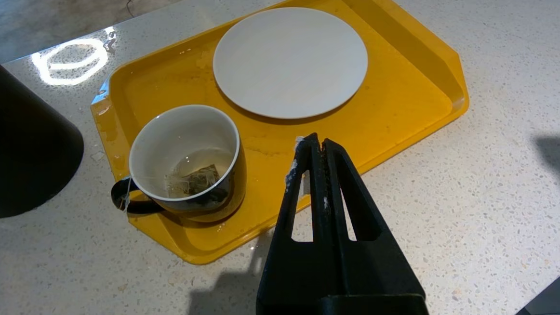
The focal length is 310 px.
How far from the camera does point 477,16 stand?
0.471m

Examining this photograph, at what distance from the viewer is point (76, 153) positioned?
1.219 ft

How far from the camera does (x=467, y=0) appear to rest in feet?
1.609

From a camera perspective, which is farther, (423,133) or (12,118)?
(423,133)

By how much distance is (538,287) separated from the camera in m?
0.282

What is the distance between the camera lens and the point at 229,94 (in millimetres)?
388

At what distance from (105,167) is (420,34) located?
0.431 meters

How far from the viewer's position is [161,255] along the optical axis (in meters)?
0.314

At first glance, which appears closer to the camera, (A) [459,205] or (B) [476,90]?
(A) [459,205]

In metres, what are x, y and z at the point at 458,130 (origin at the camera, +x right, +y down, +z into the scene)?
(0.216, -0.033, 0.371)

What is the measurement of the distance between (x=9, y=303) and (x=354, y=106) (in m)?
0.410

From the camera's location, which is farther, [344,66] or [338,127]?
[344,66]

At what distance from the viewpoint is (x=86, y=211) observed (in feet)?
1.121

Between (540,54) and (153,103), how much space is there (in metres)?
0.537

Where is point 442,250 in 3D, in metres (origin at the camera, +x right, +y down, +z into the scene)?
(0.161, 0.092, 0.302)

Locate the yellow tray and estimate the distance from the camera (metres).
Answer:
(416,78), 0.413 metres

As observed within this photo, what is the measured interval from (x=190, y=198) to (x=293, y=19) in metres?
0.334

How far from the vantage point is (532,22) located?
0.460m
